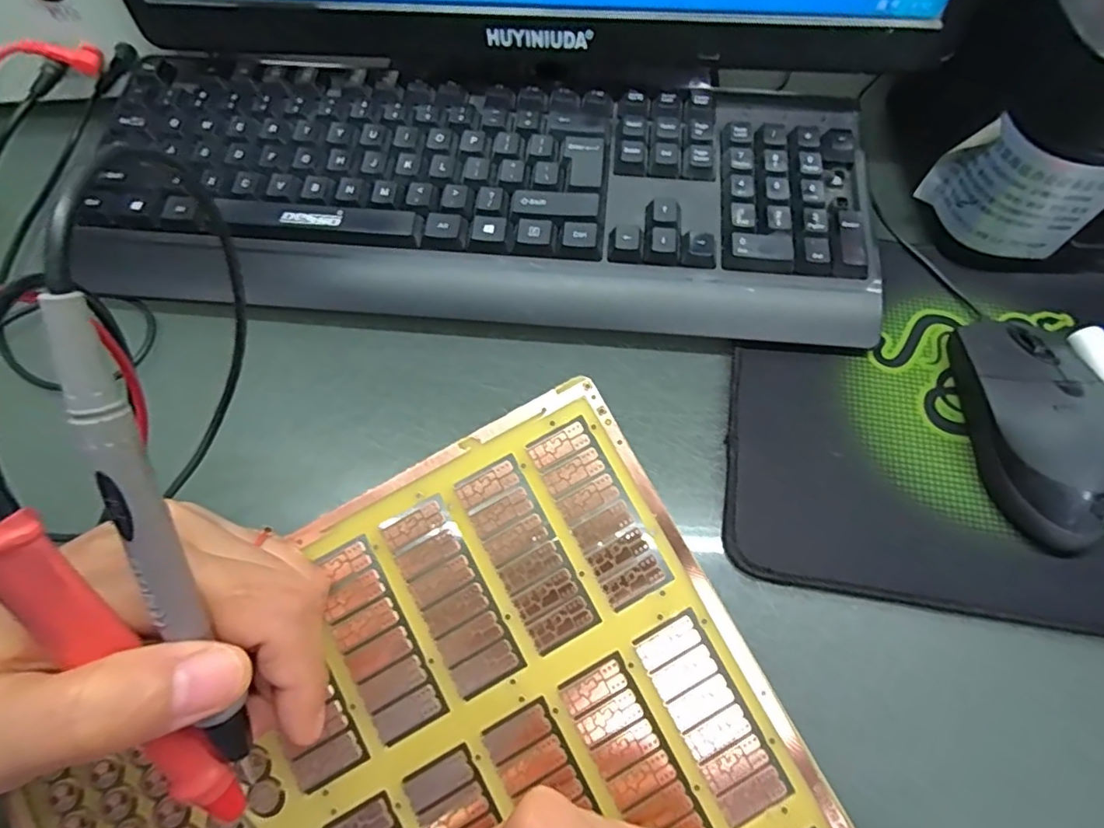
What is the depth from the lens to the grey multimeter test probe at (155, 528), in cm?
13.1
